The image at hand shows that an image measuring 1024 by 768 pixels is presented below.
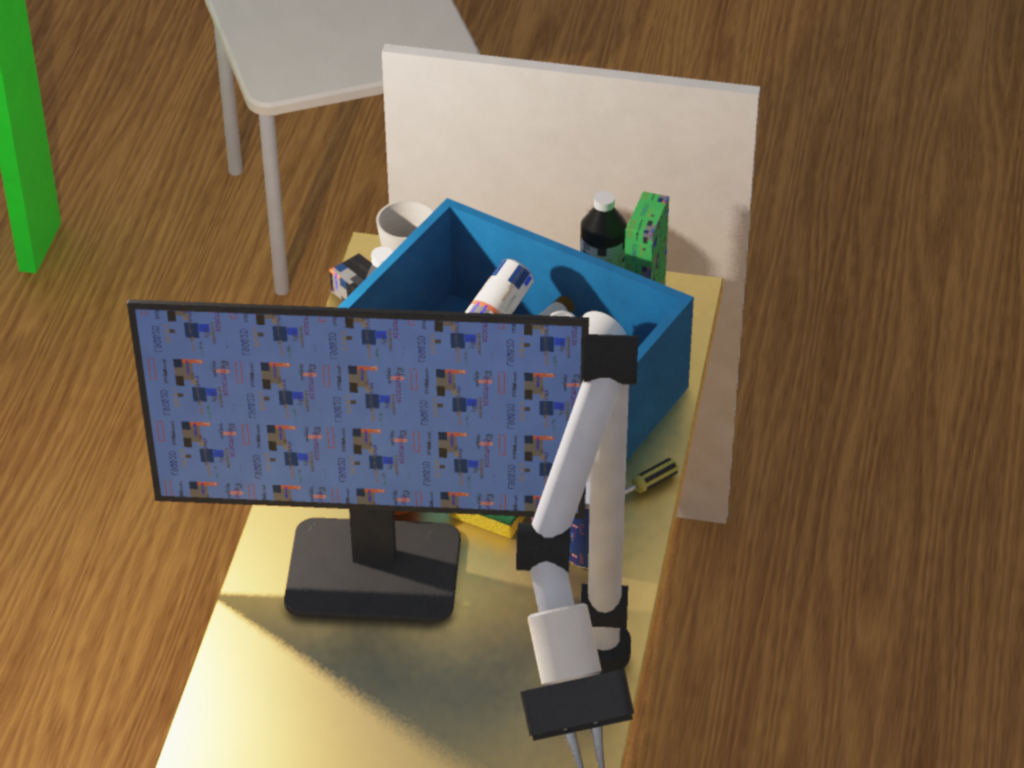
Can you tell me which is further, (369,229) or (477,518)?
(369,229)

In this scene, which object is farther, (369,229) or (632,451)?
(369,229)

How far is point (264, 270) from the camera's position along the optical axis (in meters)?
5.059

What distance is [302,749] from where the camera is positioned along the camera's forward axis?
3.212 m

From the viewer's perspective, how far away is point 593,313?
3577 millimetres

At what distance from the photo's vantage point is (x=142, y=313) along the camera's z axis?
10.252ft

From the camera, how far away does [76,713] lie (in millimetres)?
4269

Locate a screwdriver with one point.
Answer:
(653, 476)

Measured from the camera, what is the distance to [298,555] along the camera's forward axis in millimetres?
3432

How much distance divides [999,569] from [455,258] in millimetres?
1273

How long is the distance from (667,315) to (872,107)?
2023 mm

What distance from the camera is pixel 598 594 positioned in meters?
3.196

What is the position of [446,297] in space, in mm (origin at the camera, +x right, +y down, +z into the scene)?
(-95, -125, 3797)

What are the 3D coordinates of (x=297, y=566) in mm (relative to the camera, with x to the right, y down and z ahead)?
(-280, 238, 3418)

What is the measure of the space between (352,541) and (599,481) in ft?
1.646

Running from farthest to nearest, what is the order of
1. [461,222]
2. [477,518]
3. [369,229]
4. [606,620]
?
[369,229] > [461,222] > [477,518] > [606,620]

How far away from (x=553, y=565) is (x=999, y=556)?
71.44 inches

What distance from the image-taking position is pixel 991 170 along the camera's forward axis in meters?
5.268
